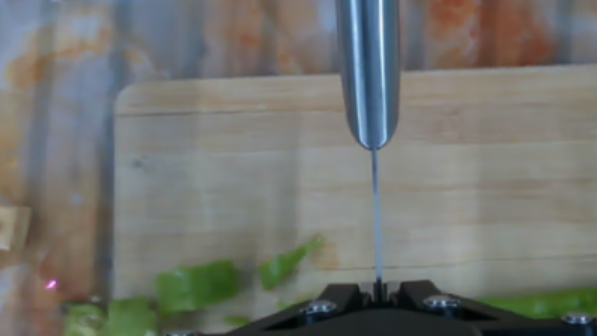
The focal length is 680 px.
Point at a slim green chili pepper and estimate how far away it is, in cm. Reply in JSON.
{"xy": [278, 270], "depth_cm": 34.0}
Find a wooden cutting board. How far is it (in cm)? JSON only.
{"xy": [579, 175], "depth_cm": 34.3}
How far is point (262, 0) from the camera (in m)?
0.37
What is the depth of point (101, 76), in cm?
37.2
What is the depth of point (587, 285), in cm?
33.9
